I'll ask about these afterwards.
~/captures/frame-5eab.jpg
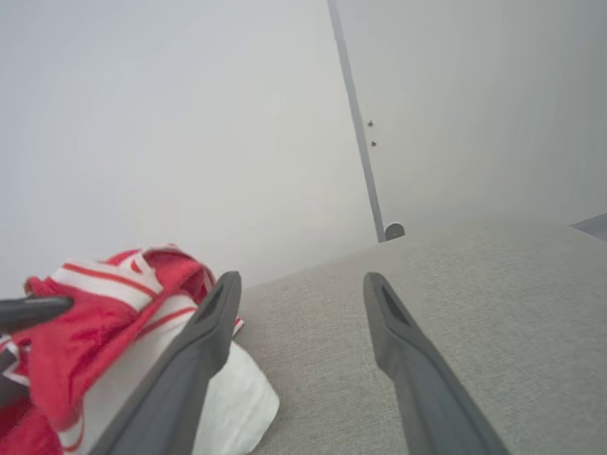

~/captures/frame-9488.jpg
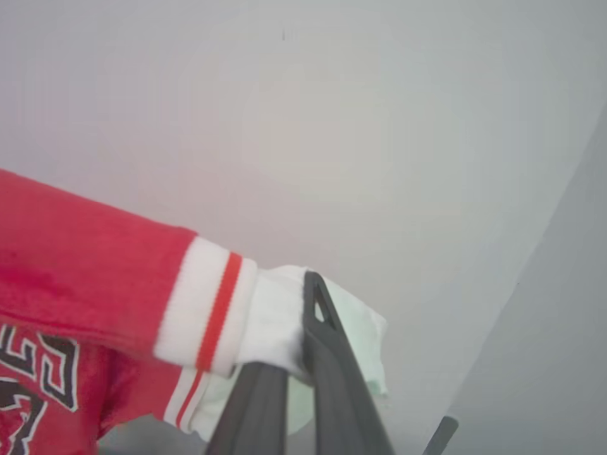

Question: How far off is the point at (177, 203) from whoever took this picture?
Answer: 29.9 centimeters from the camera.

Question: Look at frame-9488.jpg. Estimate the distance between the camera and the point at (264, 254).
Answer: 29.4 centimeters from the camera.

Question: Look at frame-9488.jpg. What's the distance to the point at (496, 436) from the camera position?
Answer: 39.9 centimeters from the camera.

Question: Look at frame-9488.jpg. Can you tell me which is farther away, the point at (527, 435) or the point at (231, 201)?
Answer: My answer is the point at (527, 435).

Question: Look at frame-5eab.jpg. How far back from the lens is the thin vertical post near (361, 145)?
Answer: Close to 54.2 centimeters.

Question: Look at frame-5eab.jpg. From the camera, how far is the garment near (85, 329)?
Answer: It's about 14.9 centimeters away.

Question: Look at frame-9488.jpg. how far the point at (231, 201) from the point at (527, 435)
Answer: Just about 47.8 centimeters.

